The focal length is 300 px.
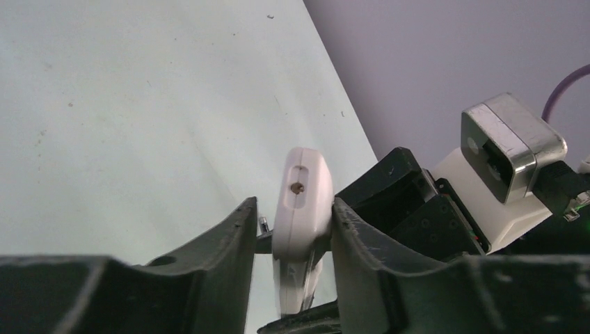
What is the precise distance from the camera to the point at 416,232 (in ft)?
0.584

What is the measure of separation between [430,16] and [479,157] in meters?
0.614

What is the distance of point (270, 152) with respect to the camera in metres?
0.549

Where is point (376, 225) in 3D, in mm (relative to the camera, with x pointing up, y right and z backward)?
(-40, 55, -207)

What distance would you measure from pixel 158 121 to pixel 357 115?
516 millimetres

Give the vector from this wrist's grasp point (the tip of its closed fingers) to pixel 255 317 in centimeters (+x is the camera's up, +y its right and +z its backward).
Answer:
(-2.3, -1.0, 6.5)

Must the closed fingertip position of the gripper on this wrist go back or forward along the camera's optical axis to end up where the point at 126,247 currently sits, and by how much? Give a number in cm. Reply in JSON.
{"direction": "forward", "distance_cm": 21.0}

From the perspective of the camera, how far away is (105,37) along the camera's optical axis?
0.411 m

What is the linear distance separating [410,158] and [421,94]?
0.598 meters

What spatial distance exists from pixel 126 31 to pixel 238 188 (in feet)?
0.929

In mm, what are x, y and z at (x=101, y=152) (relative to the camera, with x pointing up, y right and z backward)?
(19, -244, -370)

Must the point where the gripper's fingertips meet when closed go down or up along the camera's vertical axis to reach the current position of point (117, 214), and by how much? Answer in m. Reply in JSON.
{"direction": "down", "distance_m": 0.039}

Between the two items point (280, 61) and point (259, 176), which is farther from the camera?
point (280, 61)

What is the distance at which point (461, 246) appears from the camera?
0.507 ft

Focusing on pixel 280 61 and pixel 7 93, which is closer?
pixel 7 93

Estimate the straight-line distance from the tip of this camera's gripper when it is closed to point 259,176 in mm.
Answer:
376

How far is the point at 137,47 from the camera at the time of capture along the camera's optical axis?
43.7 centimetres

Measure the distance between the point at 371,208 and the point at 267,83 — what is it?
0.453m

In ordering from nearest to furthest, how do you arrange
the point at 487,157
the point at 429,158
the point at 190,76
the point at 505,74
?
the point at 487,157 → the point at 190,76 → the point at 505,74 → the point at 429,158

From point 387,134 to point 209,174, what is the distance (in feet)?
1.692

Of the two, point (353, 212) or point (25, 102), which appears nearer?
point (353, 212)

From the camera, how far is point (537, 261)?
0.112 feet

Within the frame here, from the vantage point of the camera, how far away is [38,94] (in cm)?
34.3

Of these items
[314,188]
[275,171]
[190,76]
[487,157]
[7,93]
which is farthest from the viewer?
[275,171]

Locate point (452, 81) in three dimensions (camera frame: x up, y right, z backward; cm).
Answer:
(19.1, 34.6, -66.2)

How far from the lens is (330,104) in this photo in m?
0.713

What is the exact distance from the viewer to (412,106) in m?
0.735
